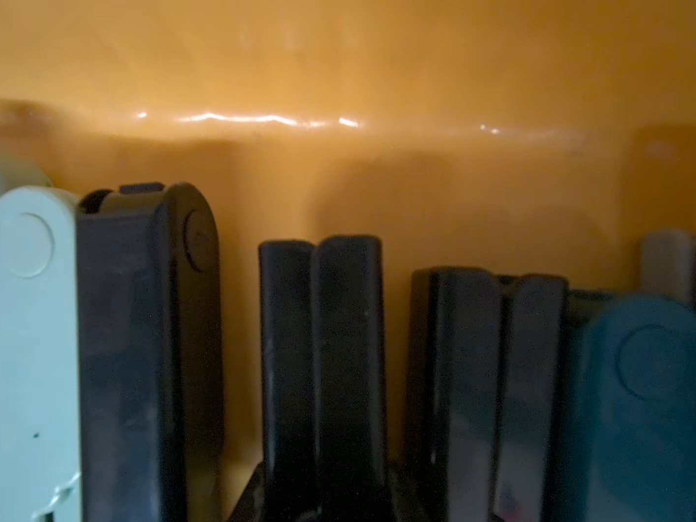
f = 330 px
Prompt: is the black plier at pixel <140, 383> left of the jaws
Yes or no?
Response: yes

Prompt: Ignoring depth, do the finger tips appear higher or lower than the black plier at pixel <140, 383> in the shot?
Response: lower

